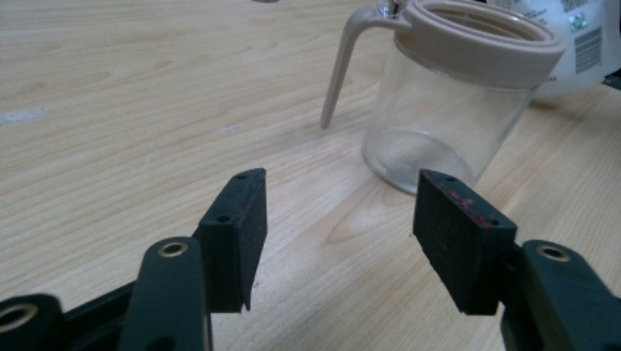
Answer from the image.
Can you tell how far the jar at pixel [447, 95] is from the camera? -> 6.0 in.
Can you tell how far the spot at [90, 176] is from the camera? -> 6.7 in.
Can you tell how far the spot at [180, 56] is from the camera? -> 11.4 in.
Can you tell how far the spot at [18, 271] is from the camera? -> 5.0 in.
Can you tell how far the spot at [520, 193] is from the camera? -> 8.3 in.
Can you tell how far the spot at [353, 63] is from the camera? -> 13.1 in.
